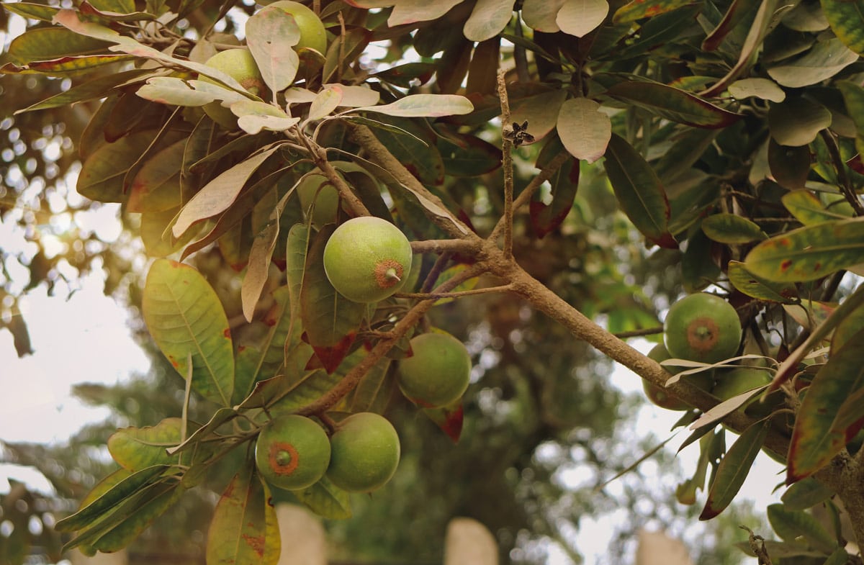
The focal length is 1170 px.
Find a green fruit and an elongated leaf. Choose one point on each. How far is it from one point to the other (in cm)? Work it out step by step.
Green fruit: at (367, 259), depth: about 76.7 cm
Elongated leaf: at (190, 327), depth: about 89.2 cm
Difference in the image plane: about 15.0 cm
Depth difference = 89.2 - 76.7 = 12.5 cm
Straight-line distance = sqrt(difference in the image plane^2 + depth difference^2) = sqrt(15.0^2 + 12.5^2) = 19.5 cm
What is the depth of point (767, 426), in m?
0.844
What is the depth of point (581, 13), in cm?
83.8
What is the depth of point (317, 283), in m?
0.823
